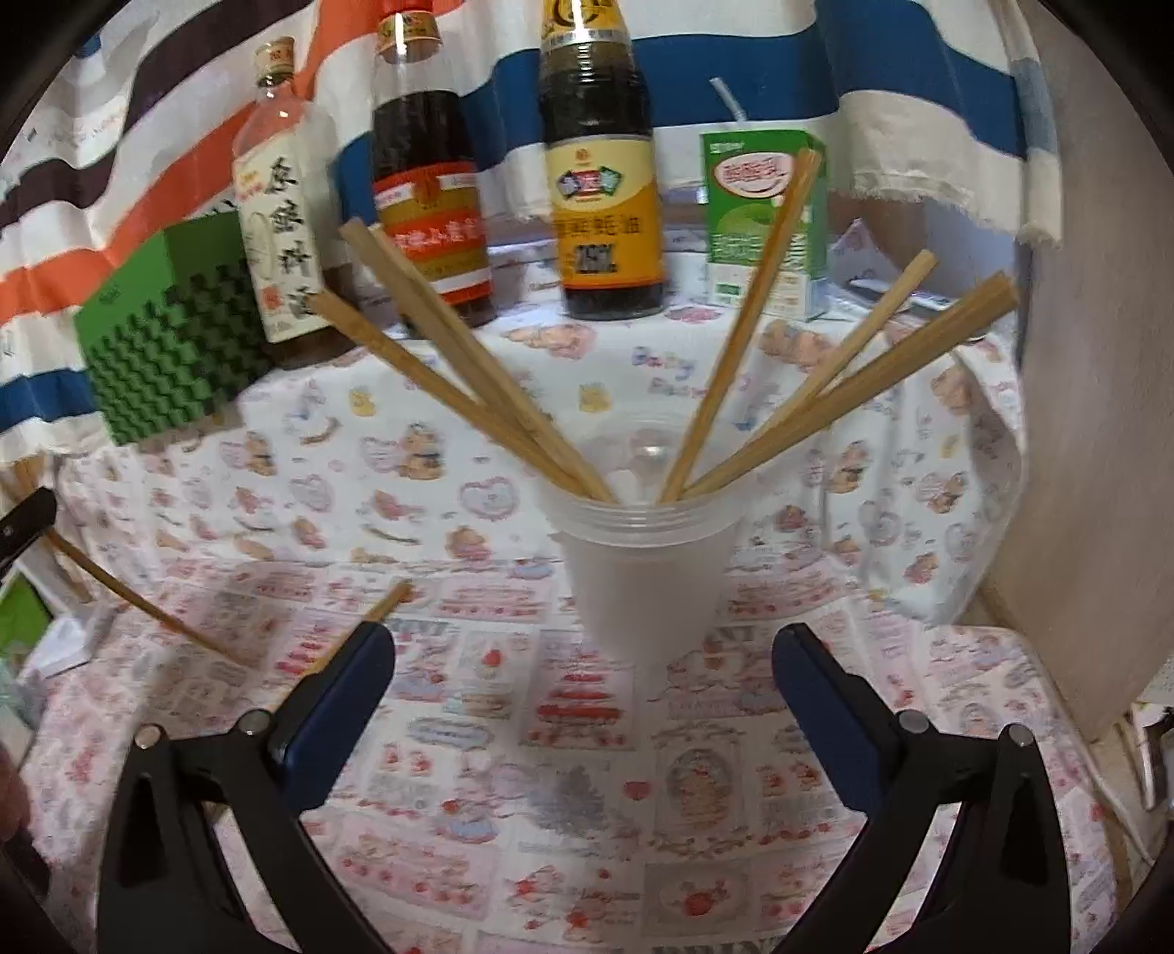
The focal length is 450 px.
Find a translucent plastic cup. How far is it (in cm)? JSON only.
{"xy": [646, 568], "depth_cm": 17.5}
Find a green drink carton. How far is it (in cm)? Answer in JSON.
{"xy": [748, 166], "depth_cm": 18.0}
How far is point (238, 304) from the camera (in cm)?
21.9
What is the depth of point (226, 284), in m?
0.20
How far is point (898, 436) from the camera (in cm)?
22.0
